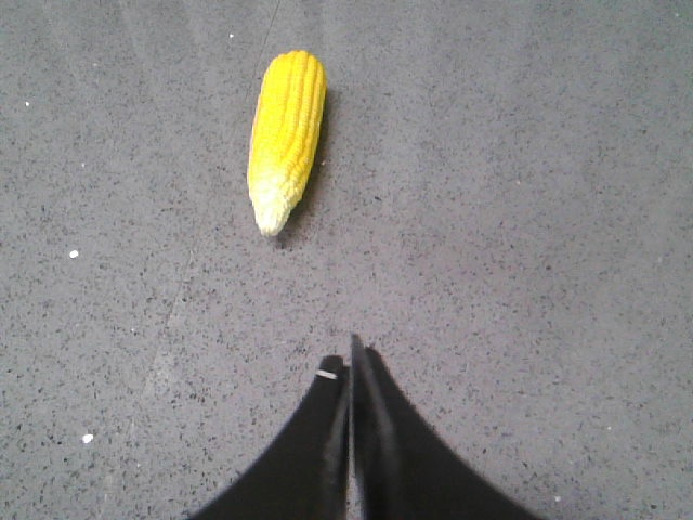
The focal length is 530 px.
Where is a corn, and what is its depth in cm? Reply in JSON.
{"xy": [295, 81], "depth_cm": 41.0}
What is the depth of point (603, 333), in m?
0.317
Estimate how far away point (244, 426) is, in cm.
28.5
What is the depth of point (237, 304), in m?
0.333
